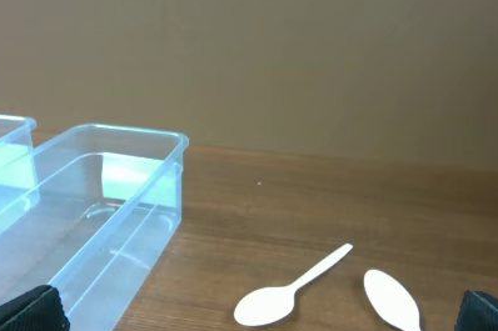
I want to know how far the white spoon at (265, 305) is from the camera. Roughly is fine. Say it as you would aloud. thirty-four centimetres
